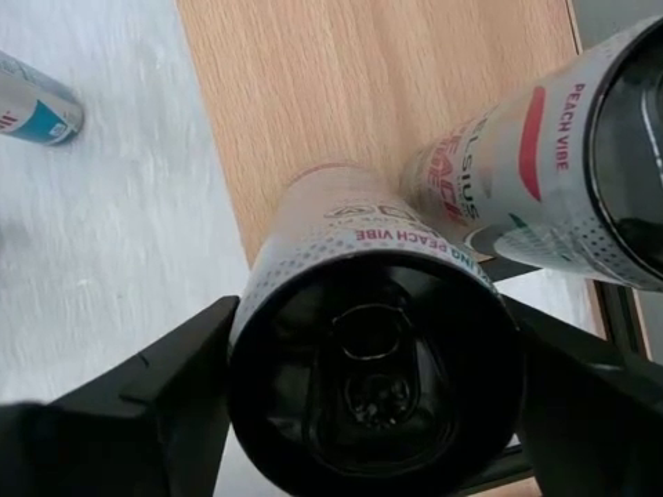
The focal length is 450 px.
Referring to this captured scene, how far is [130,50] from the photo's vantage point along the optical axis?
0.359 metres

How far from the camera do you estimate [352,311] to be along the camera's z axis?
8.6cm

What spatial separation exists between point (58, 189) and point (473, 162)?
1.162 ft

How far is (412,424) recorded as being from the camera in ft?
0.286

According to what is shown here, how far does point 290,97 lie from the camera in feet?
0.738

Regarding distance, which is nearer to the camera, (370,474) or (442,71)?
(370,474)

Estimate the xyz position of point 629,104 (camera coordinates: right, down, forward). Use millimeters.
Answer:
(60, -29, 91)

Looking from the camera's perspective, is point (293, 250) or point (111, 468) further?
point (293, 250)

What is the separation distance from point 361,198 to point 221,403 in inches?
2.62

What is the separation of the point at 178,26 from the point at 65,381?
31.3 cm

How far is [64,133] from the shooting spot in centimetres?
34.7

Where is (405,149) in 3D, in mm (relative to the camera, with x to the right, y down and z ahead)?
(37, -50, 230)

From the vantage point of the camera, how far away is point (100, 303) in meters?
0.375

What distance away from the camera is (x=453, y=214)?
15.7cm

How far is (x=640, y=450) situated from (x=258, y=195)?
0.631 ft

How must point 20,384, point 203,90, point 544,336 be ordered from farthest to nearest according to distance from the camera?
point 20,384, point 203,90, point 544,336

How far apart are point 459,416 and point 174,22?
1.244 feet

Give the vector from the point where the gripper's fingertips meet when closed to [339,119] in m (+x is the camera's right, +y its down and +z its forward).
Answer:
(-0.005, -0.083, 0.118)

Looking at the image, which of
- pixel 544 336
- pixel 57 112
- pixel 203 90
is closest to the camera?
pixel 544 336

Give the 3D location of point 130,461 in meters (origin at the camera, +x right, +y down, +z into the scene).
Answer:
(-0.024, 0.026, 0.053)

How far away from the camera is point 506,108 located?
0.127 meters

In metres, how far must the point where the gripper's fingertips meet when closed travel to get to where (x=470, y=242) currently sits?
0.069

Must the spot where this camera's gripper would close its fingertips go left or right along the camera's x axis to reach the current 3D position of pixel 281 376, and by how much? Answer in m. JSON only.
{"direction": "left", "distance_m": 0.018}

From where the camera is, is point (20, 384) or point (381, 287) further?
point (20, 384)

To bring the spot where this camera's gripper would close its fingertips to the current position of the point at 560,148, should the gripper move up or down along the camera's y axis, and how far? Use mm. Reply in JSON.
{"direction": "up", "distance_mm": 40}

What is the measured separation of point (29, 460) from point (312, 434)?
2.21 inches

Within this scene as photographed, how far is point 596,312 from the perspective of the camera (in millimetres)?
389
